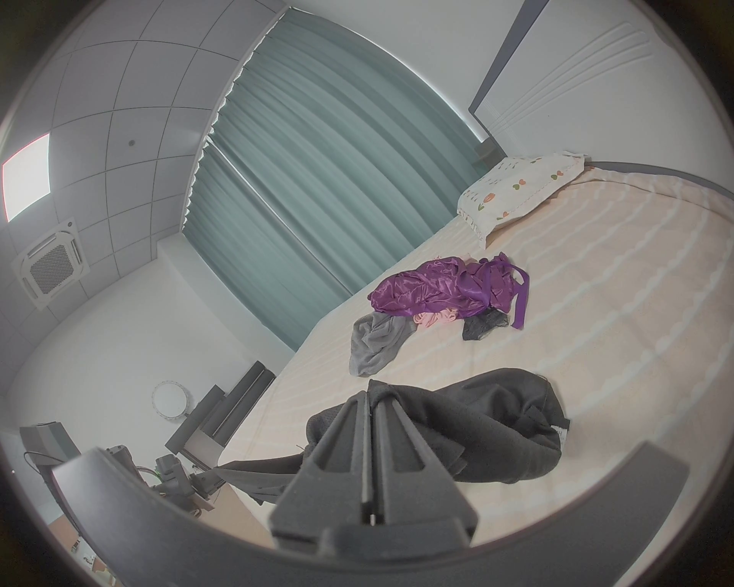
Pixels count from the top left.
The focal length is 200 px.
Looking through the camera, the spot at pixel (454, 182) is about 1.26 m away.
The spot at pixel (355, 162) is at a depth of 1.37 m.
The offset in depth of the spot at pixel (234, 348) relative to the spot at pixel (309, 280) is 0.40 m.
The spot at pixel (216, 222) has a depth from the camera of 2.07 m.
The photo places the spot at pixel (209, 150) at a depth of 1.58 m.
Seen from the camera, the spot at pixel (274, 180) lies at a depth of 1.61 m.
